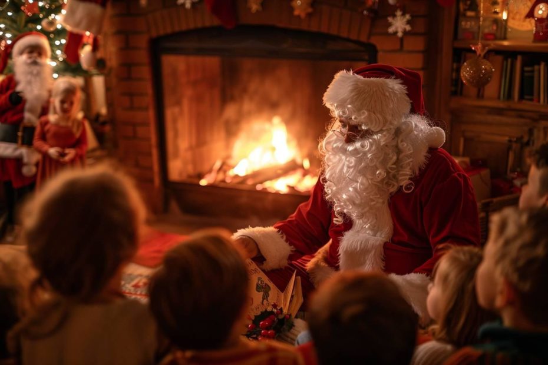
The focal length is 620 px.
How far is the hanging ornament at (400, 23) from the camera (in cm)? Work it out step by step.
Edges: (399, 8), (399, 38)
Real size ≈ 15.2 cm
Size in the image = 38 - 8 = 30 px
Depth = focal length × real size / size in the image = 620 × 15.2 / 30 = 314.1 cm
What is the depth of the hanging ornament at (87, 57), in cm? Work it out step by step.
Edges: (88, 44), (88, 71)
Real size ≈ 16.3 cm
Size in the image = 71 - 44 = 27 px
Depth = focal length × real size / size in the image = 620 × 16.3 / 27 = 374.3 cm
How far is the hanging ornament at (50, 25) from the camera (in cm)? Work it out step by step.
Edges: (41, 25), (57, 25)
Real size ≈ 9.8 cm
Size in the image = 57 - 41 = 16 px
Depth = focal length × real size / size in the image = 620 × 9.8 / 16 = 379.8 cm
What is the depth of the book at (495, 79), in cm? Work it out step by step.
Edges: (495, 54), (490, 99)
Real size ≈ 23.1 cm
Size in the image = √((495 - 490)² + (99 - 54)²) = 45 px
Depth = focal length × real size / size in the image = 620 × 23.1 / 45 = 318.3 cm
